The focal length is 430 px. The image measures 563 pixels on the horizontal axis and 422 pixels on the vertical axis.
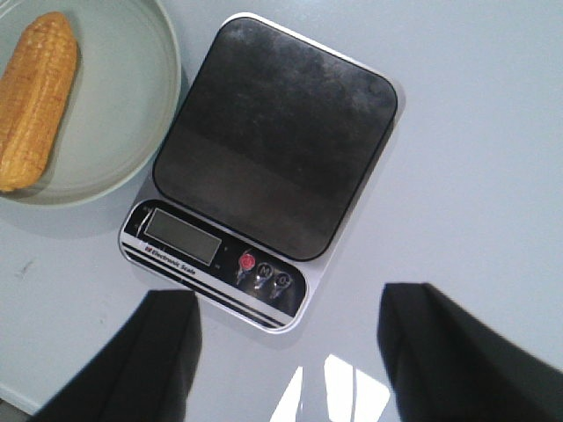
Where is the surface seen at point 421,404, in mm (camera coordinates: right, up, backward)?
(26, -37, -79)

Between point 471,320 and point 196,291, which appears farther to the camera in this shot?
point 196,291

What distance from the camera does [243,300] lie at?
31.2 cm

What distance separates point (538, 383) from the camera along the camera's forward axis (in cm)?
6.7

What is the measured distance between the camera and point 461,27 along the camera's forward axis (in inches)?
13.29

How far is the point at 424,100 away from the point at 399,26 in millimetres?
61

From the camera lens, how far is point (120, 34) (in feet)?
1.12

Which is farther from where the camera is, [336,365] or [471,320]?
[336,365]

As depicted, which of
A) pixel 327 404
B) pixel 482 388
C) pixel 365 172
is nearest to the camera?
pixel 482 388

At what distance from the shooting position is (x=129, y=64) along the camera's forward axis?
341 millimetres

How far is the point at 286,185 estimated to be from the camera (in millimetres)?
300

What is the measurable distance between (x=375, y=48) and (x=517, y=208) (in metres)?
0.16

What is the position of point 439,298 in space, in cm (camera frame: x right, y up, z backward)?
(3.6, -2.2, -9.7)

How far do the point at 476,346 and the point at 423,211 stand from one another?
0.870 ft

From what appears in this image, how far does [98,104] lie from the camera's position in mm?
341

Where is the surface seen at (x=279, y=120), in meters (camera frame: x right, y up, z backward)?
(0.000, 0.057, -0.303)

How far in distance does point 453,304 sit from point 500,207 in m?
0.27

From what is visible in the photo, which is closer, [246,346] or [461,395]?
[461,395]

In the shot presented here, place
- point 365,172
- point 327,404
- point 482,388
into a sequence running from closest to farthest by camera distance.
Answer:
1. point 482,388
2. point 365,172
3. point 327,404

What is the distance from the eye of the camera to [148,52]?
0.34 metres

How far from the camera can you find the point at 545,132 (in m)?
0.33

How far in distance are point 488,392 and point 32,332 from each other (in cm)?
36.2

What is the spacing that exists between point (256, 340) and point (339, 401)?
77mm
